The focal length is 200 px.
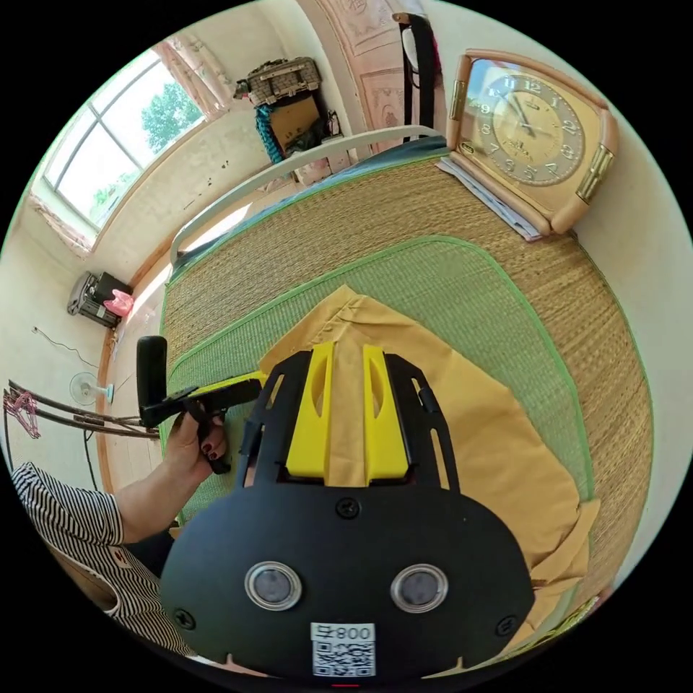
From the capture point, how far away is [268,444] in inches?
2.55

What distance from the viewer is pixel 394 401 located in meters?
0.08

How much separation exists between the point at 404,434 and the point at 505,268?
1.070 feet

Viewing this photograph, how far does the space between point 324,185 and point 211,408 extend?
517 millimetres

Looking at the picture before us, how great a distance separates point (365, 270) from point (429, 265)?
0.326ft

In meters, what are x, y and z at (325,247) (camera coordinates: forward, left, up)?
(0.328, 0.043, 0.184)

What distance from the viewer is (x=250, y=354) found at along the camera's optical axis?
0.30 meters

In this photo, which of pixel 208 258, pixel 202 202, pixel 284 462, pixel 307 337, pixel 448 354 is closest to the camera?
pixel 284 462

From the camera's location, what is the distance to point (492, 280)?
0.24 metres

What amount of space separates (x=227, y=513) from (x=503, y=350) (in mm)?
294

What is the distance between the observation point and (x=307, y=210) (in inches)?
14.74

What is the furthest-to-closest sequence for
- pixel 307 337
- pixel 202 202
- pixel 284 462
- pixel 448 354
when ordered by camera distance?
pixel 202 202 → pixel 307 337 → pixel 448 354 → pixel 284 462

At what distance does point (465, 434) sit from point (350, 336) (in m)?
0.18

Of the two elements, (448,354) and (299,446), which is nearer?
(299,446)

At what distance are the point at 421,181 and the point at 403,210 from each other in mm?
129

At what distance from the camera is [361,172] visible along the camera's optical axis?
15.12 inches

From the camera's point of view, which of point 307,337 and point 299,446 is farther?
point 307,337

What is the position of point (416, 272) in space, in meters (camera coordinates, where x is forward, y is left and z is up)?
(0.278, -0.100, 0.117)

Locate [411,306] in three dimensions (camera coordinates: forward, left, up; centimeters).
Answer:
(26.4, -8.5, 6.1)

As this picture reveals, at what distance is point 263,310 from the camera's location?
0.31 m

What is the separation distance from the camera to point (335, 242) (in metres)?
0.33

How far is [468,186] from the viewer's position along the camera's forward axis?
0.999 ft

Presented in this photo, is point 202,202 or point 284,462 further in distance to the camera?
point 202,202
